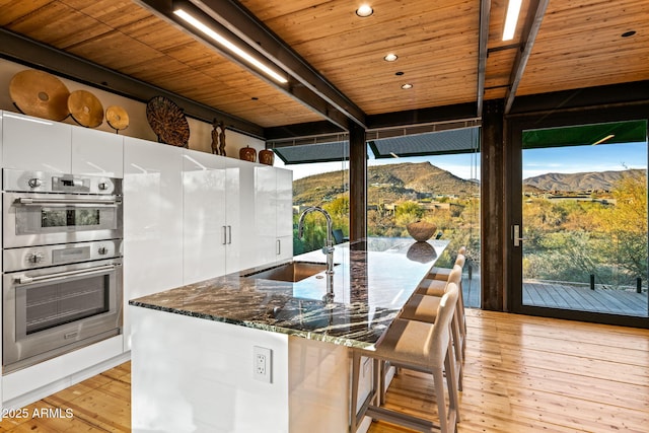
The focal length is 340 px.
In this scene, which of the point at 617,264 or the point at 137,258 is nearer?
the point at 137,258

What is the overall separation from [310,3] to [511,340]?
11.6 ft

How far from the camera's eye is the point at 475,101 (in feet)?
14.6

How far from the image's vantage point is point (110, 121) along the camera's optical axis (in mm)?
3125

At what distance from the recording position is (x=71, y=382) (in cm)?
266

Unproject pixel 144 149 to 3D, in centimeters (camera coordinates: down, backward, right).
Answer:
(-61, -313, -163)

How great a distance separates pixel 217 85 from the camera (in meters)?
3.80

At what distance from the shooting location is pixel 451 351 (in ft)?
6.76

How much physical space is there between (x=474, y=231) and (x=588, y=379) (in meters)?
2.27

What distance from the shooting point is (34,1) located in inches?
89.2

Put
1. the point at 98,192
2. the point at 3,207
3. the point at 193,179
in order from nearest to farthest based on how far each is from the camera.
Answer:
the point at 3,207 < the point at 98,192 < the point at 193,179

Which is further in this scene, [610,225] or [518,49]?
[610,225]

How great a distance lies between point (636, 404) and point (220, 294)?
2.89 metres

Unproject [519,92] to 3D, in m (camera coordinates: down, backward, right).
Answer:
(-1.51, -4.21, 2.38)

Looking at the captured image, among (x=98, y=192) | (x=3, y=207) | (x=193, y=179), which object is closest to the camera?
(x=3, y=207)

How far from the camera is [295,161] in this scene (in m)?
5.80

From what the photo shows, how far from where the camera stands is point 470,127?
4.66 meters

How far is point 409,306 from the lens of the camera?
8.14 ft

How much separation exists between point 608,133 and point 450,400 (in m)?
3.89

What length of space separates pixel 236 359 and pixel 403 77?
324 centimetres

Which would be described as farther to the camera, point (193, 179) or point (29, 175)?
point (193, 179)

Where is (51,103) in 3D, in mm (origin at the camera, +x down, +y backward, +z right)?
(-890, -2729, -2161)

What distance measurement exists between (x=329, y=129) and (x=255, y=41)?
10.2ft
